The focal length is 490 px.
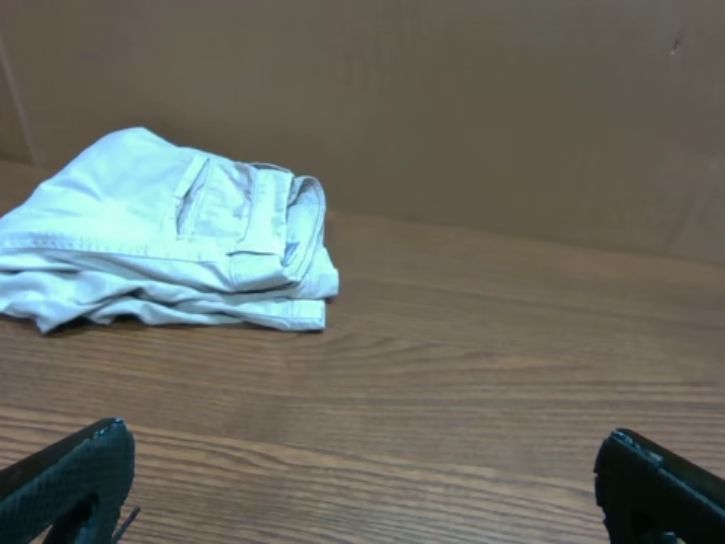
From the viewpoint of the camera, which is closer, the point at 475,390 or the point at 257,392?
the point at 257,392

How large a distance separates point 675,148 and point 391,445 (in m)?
0.486

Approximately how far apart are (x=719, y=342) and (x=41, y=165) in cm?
78.2

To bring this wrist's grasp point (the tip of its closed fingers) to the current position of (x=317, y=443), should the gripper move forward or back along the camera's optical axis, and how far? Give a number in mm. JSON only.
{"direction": "forward", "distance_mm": 206}

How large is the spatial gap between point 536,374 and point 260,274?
0.231 m

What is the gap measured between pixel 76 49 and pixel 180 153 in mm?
162

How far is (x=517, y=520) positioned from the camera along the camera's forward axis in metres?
0.272

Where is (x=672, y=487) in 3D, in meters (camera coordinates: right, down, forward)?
(0.046, 0.032, 0.072)

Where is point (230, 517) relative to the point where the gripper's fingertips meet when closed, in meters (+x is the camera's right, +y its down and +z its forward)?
(-0.068, 0.093, 0.157)

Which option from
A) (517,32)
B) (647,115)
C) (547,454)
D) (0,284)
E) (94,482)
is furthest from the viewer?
(647,115)

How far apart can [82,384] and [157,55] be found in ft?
1.229

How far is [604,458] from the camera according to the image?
3.65 inches

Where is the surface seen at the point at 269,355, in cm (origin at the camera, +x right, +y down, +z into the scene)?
(-6.9, 6.2, 36.5)

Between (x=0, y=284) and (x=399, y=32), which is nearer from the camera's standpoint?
(x=0, y=284)

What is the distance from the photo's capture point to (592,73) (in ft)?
1.682

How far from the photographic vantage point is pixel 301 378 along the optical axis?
1.144 ft

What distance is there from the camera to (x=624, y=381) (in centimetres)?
39.2

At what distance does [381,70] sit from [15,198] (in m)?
0.417

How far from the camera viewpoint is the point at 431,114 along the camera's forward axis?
54.5 cm

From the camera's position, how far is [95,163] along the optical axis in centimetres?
49.1

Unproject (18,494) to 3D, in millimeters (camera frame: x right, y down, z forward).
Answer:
(-46, 30, 66)

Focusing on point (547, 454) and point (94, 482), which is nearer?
point (94, 482)

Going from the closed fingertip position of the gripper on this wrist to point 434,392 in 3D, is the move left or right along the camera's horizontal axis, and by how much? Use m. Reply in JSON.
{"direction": "right", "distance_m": 0.052}

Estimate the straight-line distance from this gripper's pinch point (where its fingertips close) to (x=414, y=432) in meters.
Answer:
0.237

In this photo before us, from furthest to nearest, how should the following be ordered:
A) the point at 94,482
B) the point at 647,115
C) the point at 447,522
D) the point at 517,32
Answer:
the point at 647,115
the point at 517,32
the point at 447,522
the point at 94,482

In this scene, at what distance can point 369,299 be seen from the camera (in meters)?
0.449

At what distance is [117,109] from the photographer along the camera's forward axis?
56.5 centimetres
